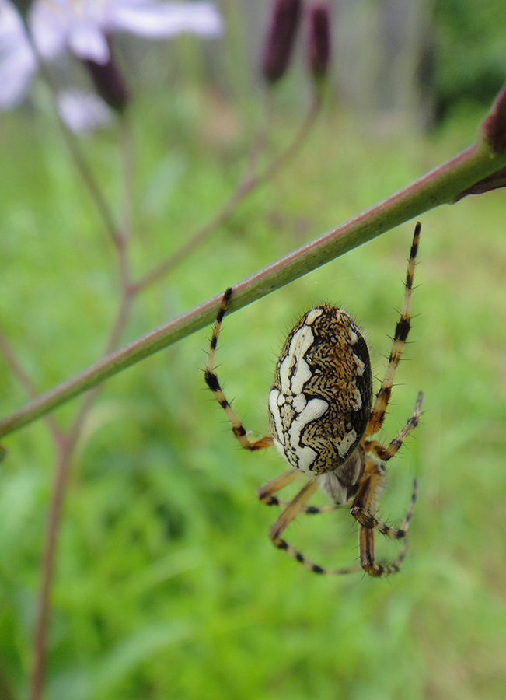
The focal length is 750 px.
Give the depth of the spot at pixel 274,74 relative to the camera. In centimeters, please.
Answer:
The spot at pixel 274,74 sits about 7.2 centimeters away.
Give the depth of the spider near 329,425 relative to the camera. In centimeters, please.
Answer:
The spider near 329,425 sits about 4.9 centimeters away.
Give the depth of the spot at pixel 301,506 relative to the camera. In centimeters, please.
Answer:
The spot at pixel 301,506 sits about 6.4 centimeters away.
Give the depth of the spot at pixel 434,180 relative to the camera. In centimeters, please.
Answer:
The spot at pixel 434,180 sits about 3.3 centimeters away.
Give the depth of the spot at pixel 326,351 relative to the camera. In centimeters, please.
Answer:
The spot at pixel 326,351 sits about 4.9 centimeters away.
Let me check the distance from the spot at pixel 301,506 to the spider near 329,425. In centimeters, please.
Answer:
Best guess: 1.7 centimeters.
